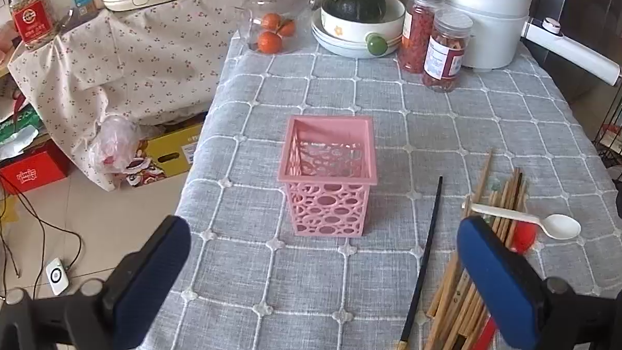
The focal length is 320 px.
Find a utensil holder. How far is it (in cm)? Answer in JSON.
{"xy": [329, 157], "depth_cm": 31.8}
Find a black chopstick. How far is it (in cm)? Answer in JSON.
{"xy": [423, 264], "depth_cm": 27.5}
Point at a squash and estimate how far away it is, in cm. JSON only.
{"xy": [357, 1], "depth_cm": 49.3}
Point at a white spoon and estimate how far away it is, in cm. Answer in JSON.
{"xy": [561, 227], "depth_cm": 28.2}
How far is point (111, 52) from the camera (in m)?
0.54
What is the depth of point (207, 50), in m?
0.65
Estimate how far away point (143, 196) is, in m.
0.69
